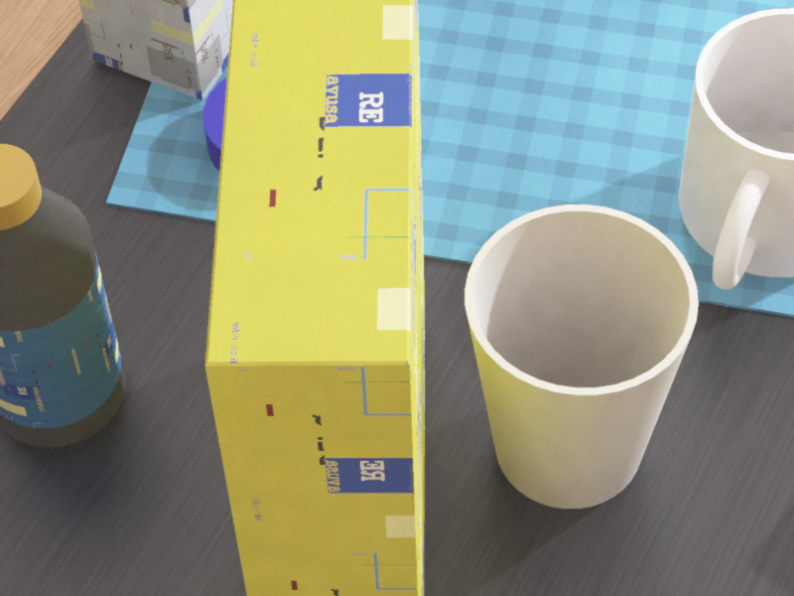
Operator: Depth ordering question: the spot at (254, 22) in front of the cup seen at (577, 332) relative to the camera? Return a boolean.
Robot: True
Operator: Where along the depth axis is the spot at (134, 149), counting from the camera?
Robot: Approximately 0.936 m
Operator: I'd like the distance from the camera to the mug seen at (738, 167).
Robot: Approximately 0.838 m
